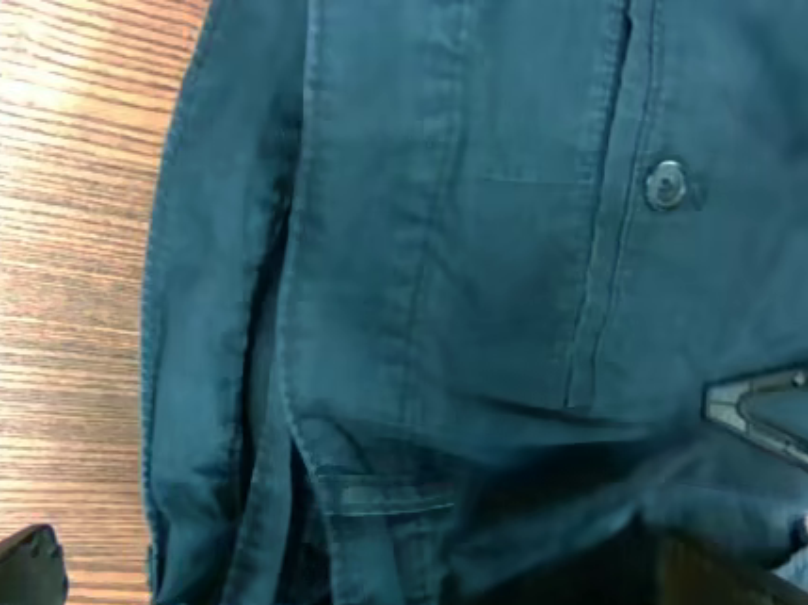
Operator: What is the distance that the fingertips are from the dark blue garment at (528, 210)?
Robot: 144mm
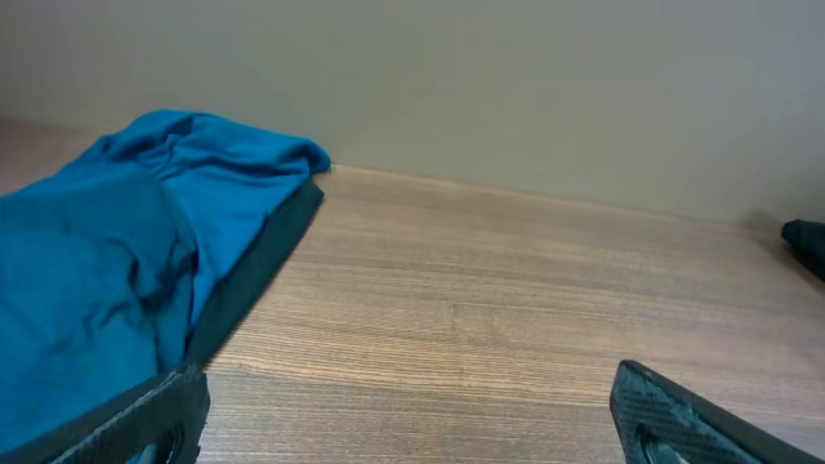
Operator: What is the distance that the fingertips are from the dark blue garment at (130, 231)?
Robot: 326mm
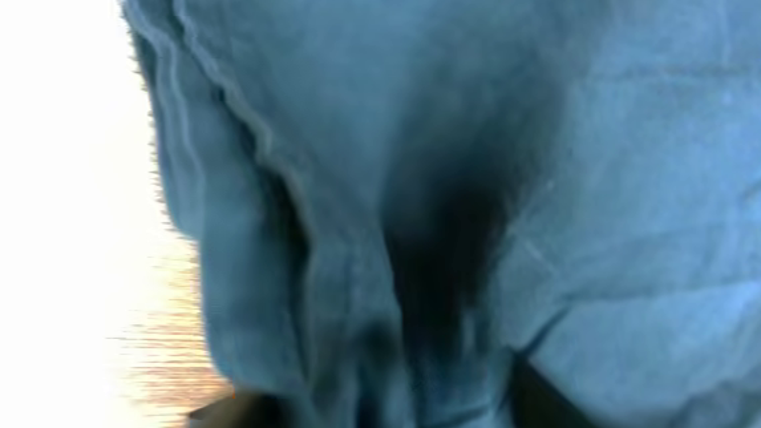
Operator: What is the distance that the fingertips are from the dark blue garment at (496, 160)?
Robot: 72mm
